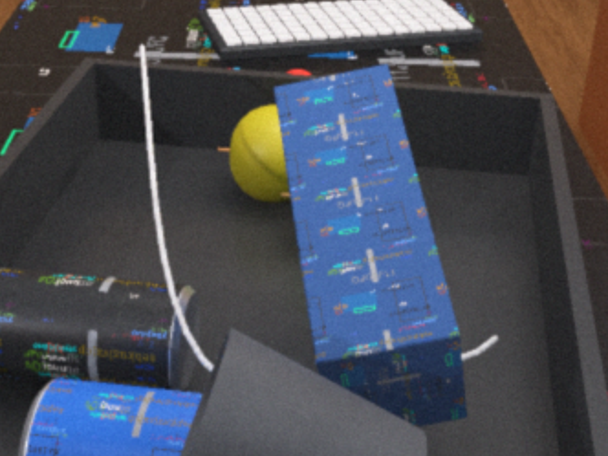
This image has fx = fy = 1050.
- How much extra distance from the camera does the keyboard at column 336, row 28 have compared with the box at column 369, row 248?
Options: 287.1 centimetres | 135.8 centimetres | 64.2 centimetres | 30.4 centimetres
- 64.2 centimetres
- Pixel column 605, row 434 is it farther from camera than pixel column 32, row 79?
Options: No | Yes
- No
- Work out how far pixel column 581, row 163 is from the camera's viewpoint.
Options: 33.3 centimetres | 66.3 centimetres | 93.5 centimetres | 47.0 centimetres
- 93.5 centimetres
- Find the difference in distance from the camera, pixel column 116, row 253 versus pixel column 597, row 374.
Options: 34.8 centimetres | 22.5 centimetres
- 22.5 centimetres
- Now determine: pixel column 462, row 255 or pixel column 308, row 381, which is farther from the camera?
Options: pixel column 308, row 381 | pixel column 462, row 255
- pixel column 462, row 255
